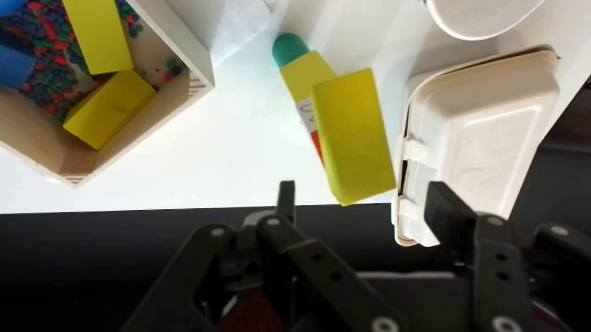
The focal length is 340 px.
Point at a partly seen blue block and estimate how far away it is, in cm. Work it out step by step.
Location: (17, 58)
Endpoints: (18, 39), (18, 89)
Span in the image = 89 − 39 = 50 px
True span ≈ 3.5 cm
Depth = focal length × true span ÷ span in the image = 340 × 3.5 ÷ 50 = 23.8 cm
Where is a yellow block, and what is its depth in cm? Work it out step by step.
Location: (107, 109)
Endpoints: (78, 137), (140, 76)
Span in the image = √((140 − 78)² + (137 − 76)²) = 87 px
True span ≈ 6.8 cm
Depth = focal length × true span ÷ span in the image = 340 × 6.8 ÷ 87 = 26.6 cm
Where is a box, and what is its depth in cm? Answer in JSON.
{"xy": [35, 139], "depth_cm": 24.8}
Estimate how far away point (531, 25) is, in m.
0.343
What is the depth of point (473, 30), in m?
0.205
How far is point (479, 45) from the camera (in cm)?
34.0
